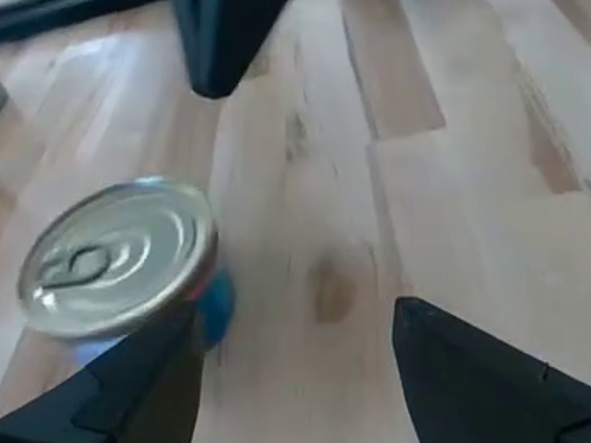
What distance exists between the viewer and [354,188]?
0.28 meters

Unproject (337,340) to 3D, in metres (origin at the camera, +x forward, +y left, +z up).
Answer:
(0.217, -0.016, -0.047)

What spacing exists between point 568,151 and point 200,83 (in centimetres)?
18.5

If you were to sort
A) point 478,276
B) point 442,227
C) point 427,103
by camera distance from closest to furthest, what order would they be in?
point 478,276 < point 442,227 < point 427,103

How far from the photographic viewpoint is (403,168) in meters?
0.28

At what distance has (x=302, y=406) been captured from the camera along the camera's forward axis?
0.20 meters

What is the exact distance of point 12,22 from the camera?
0.56 m

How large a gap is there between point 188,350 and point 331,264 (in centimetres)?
16.4

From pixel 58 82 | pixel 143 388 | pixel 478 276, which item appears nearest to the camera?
pixel 143 388

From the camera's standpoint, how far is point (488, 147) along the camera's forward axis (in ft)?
0.92

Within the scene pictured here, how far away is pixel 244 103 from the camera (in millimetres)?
364

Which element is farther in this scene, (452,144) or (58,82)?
(58,82)

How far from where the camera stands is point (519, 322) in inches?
8.11

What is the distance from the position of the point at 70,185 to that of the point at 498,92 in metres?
0.26

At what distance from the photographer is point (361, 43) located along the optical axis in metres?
0.39

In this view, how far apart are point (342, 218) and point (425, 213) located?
1.50 inches

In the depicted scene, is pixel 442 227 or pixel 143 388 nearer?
pixel 143 388

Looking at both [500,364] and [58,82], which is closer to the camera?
[500,364]

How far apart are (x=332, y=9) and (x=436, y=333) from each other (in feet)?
1.29

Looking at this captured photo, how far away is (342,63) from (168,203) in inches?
7.94

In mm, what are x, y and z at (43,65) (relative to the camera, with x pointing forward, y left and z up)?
(502, 238, 148)

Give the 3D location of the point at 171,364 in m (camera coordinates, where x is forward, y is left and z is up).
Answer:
(0.076, 0.018, -0.020)

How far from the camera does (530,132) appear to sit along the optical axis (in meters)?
0.28
